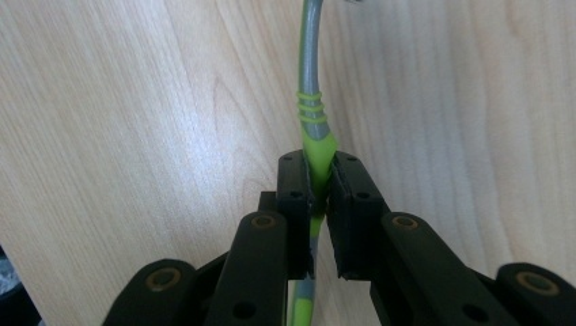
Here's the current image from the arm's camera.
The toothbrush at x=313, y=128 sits 9.5 cm from the camera.
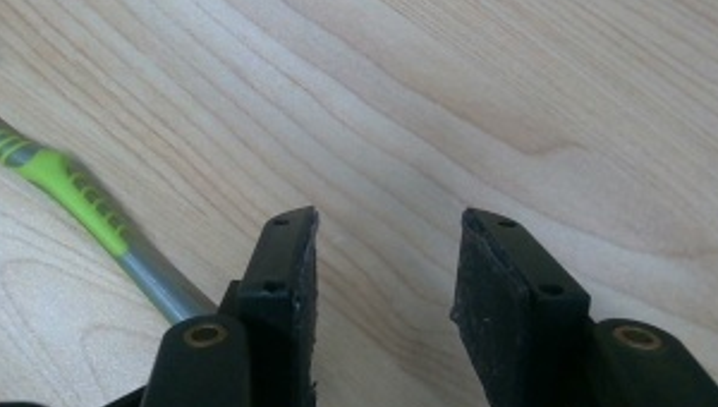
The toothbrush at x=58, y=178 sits 13.2 cm from the camera.
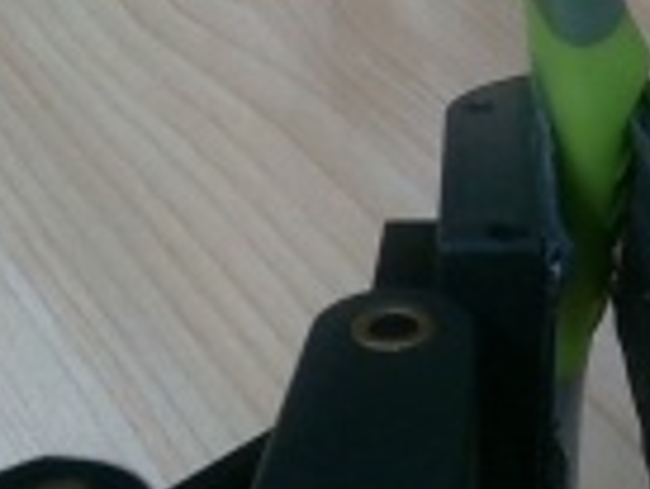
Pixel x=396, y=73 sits 24.1 cm from the camera.
